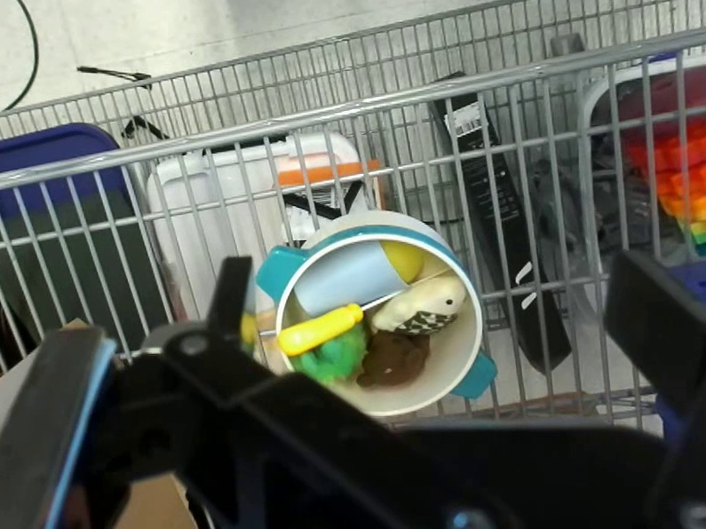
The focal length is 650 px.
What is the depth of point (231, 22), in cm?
112.0
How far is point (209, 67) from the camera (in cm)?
107.7
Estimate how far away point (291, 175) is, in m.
0.858
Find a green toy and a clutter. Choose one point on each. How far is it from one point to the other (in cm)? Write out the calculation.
Green toy: pixel (327, 363), depth: about 41.8 cm
Clutter: pixel (398, 352), depth: about 42.5 cm
Difference across the image: about 4.7 cm
Depth difference = 42.5 - 41.8 = 0.7 cm
Total distance = sqrt(difference across the image^2 + depth difference^2) = sqrt(4.7^2 + 0.7^2) = 4.8 cm
